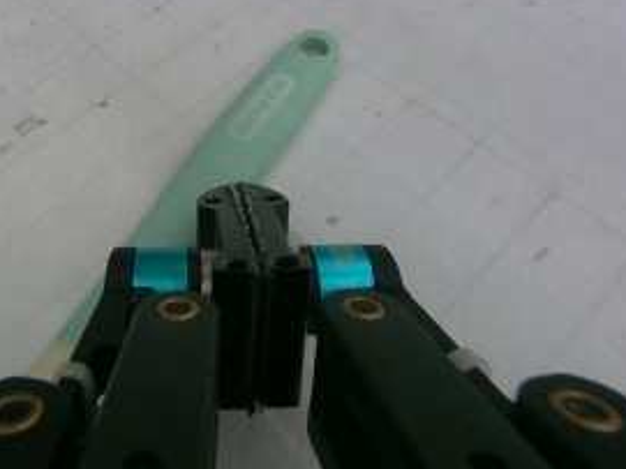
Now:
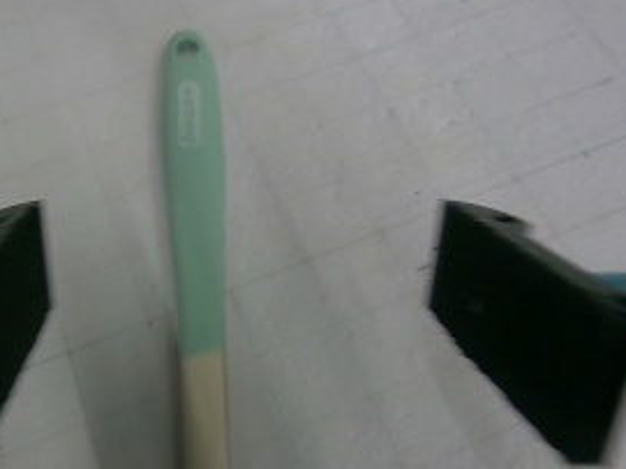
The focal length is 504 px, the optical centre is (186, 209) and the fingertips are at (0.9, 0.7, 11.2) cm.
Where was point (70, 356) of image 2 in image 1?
out of view
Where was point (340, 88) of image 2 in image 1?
out of view
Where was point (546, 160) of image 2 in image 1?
[122, 24]
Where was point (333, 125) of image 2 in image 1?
out of view
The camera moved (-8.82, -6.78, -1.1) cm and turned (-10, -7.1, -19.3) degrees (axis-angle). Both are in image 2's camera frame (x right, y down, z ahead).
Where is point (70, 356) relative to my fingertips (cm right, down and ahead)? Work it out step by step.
In image 1: out of view, so can't triangulate
Depth: about 13.7 cm
Right of the camera = (x - centre x) * depth / focal length = (70 - 186) * 13.7 / 504 = -3.2 cm
Down from the camera = (y - centre y) * depth / focal length = (356 - 209) * 13.7 / 504 = 4.0 cm
Offset = (right, down, depth) - fingertips = (-3.2, 4.0, 13.7) - (0.9, 0.7, 11.2) = (-4.1, 3.3, 2.5) cm
Would the fingertips close on that exact spot? no
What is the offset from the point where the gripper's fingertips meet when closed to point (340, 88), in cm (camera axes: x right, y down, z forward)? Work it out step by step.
In image 1: out of view, so can't triangulate
Depth: about 16.5 cm
Right of the camera = (x - centre x) * depth / focal length = (340 - 186) * 16.5 / 504 = 5.0 cm
Down from the camera = (y - centre y) * depth / focal length = (88 - 209) * 16.5 / 504 = -4.0 cm
Offset = (right, down, depth) - fingertips = (5.0, -4.0, 16.5) - (0.9, 0.7, 11.2) = (4.1, -4.7, 5.3) cm
Would the fingertips close on that exact spot? no
